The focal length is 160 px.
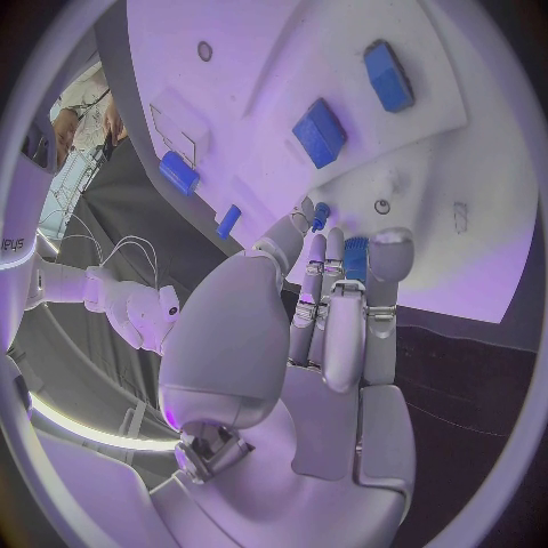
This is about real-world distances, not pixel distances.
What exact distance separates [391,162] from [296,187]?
73 mm

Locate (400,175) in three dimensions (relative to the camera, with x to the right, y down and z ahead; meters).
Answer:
(0.069, -0.045, 0.064)

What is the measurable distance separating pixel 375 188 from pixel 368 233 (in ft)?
0.128

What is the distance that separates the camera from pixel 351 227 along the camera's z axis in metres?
0.123

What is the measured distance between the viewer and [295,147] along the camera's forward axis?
8.7 centimetres

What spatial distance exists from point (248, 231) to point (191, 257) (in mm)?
999

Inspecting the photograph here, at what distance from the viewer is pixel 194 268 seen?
1.057m

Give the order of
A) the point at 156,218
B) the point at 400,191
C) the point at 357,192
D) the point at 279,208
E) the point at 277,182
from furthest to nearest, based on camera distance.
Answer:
1. the point at 156,218
2. the point at 279,208
3. the point at 277,182
4. the point at 357,192
5. the point at 400,191

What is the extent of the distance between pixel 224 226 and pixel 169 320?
0.194 m

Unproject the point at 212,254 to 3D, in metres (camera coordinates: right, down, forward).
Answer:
(-0.478, -0.127, 1.098)

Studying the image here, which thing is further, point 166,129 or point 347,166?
point 166,129

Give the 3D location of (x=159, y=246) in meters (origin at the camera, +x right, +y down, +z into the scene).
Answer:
(-0.866, -0.172, 0.945)

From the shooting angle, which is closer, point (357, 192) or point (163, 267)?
point (357, 192)

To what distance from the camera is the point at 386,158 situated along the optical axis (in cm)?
6.3

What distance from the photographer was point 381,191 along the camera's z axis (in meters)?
0.072

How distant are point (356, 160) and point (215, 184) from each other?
0.643 feet

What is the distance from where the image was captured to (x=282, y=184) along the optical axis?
0.419ft

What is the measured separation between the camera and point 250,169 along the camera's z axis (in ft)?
0.449

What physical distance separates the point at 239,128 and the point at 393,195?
0.392 feet

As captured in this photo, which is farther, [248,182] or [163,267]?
[163,267]

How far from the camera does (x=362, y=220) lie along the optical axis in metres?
0.110

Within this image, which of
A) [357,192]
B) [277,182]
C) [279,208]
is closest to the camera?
[357,192]

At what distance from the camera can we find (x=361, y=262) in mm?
123
